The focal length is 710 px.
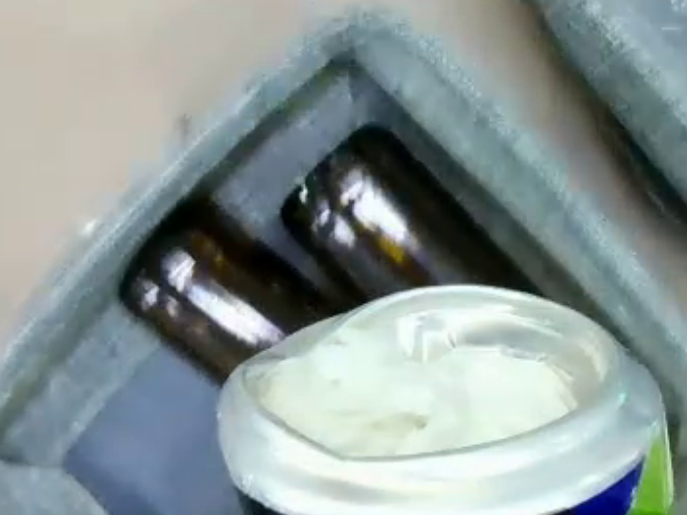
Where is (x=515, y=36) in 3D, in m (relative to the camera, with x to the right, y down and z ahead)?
(0.073, -0.096, 0.289)

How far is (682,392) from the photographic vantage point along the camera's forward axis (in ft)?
0.77

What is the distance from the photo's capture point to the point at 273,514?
0.09 metres

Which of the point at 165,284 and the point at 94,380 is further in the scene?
the point at 94,380

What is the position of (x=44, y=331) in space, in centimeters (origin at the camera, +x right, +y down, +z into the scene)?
(-11.0, 2.6, 24.2)

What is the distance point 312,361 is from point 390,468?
0.076 feet

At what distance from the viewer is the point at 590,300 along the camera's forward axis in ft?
0.82

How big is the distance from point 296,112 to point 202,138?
6.5 centimetres

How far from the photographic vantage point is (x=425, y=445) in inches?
3.56

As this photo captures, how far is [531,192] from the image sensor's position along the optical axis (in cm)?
22.5

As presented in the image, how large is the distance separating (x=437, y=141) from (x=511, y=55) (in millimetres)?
66

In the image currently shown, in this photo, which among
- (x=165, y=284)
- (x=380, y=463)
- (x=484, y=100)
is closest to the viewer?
(x=380, y=463)

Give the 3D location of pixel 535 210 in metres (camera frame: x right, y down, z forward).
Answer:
(0.064, -0.016, 0.231)

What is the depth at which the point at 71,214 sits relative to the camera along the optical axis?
311 mm

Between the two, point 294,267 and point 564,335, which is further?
point 294,267

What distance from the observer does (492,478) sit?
84mm

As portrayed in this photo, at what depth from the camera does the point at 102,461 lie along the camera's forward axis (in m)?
0.32

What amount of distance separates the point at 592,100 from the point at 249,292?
0.545 ft

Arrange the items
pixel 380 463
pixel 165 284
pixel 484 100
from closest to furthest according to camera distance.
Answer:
1. pixel 380 463
2. pixel 484 100
3. pixel 165 284

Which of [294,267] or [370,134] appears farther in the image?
[294,267]

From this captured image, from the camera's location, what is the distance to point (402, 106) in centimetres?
26.0

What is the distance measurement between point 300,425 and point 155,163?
0.23m

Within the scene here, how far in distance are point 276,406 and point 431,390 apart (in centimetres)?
2.2
